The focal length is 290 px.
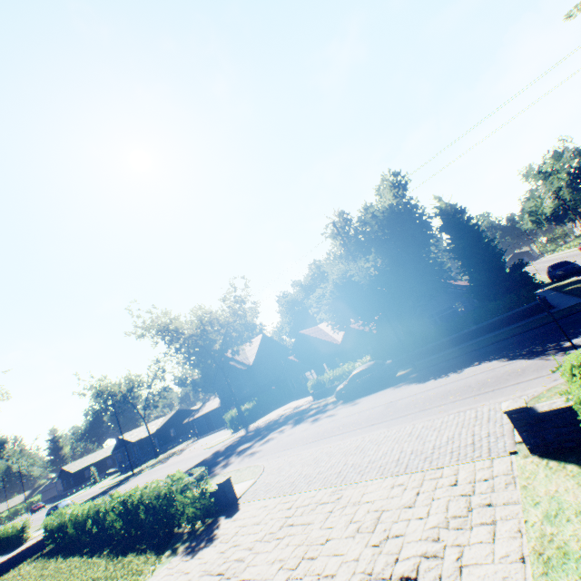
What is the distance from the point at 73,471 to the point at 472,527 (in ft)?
305

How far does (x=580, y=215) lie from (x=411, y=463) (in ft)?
303

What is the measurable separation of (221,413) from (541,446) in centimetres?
5096

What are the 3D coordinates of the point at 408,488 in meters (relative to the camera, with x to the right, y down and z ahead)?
(2.79, 4.68, 6.85)

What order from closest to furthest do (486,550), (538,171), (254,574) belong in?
(486,550)
(254,574)
(538,171)

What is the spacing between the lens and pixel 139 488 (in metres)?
13.7

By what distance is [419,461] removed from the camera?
778cm

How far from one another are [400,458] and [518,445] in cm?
311

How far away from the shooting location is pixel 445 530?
5.12 meters

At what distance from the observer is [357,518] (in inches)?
263

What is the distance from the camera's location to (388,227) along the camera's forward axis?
2189 cm

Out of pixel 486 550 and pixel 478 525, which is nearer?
pixel 486 550

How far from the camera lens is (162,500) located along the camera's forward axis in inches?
485

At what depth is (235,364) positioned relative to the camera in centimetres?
4538

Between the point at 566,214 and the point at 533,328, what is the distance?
80357 millimetres

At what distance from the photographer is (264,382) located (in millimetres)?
45750

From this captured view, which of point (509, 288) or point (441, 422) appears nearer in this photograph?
point (441, 422)

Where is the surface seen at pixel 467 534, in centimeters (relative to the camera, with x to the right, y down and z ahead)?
(294, 405, 483)

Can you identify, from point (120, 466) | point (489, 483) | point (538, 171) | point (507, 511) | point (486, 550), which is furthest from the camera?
point (538, 171)

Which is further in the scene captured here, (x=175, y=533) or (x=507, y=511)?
(x=175, y=533)

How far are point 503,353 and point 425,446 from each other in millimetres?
8383

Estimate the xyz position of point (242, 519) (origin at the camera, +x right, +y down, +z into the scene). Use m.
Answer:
(-1.57, 7.55, 9.57)

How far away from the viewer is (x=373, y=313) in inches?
984
